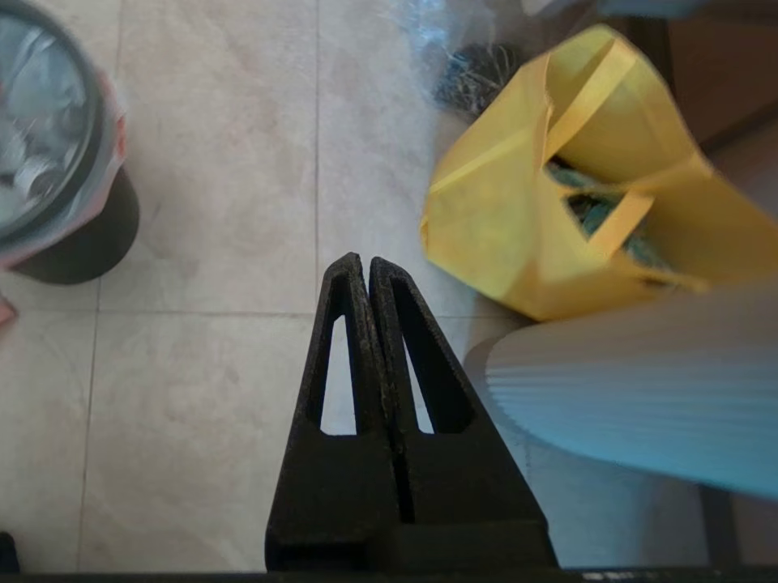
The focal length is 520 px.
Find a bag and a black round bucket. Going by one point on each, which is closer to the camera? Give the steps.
Bag: pixel (585, 110), depth ≈ 51.8 cm
Black round bucket: pixel (77, 260), depth ≈ 65.2 cm
Comparison: 51.8 < 65.2
Answer: bag
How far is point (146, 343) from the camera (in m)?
0.734
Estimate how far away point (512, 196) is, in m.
0.616
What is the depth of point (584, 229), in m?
0.540
